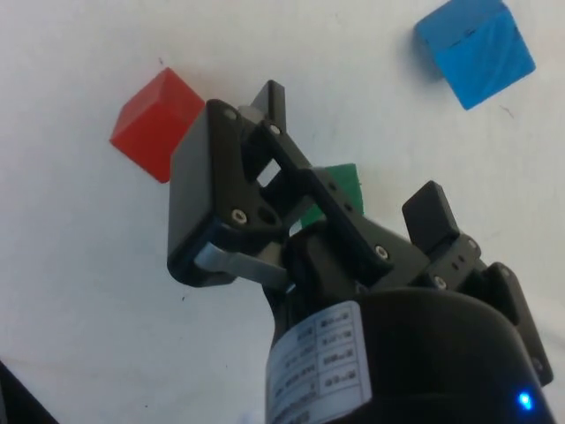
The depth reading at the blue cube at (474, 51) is 32.7 centimetres.
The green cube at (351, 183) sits 41.8 centimetres from the camera.
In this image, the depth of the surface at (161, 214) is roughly 46.8 centimetres.
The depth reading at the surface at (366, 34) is 36.9 centimetres.
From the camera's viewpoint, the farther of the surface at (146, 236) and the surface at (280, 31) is the surface at (146, 236).
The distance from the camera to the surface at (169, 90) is 36.0 centimetres.
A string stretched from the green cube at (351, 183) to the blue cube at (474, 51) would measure 13.2 centimetres.
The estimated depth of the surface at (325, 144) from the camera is 42.5 centimetres.
